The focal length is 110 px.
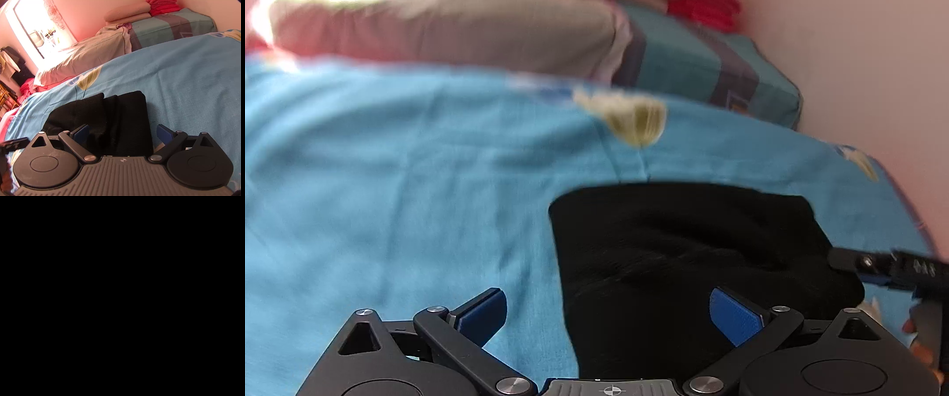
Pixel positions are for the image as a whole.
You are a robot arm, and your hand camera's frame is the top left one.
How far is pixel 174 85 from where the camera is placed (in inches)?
8.16

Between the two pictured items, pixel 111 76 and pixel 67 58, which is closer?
pixel 111 76

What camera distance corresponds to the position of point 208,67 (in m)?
0.194

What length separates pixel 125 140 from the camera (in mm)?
140

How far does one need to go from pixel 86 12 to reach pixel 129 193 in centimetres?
153.9

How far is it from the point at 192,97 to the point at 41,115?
52.6 cm

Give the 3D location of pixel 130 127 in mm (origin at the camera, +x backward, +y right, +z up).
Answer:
(-149, 10, -40)

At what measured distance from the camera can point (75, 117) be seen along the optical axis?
0.179 meters

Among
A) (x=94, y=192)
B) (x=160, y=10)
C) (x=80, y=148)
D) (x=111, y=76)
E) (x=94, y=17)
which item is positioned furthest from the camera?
(x=94, y=17)

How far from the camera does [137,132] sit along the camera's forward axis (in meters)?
0.142

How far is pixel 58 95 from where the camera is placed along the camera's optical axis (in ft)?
1.333

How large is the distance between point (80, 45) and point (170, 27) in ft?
2.774

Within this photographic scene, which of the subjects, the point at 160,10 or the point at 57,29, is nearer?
the point at 160,10

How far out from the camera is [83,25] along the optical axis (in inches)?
45.50

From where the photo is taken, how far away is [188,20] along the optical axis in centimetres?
56.5

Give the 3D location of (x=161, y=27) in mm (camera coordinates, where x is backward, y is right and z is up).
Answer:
(-625, 264, 479)

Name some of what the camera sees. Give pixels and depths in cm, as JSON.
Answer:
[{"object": "black pants", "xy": [120, 117], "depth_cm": 16.4}]

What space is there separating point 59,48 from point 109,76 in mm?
1314
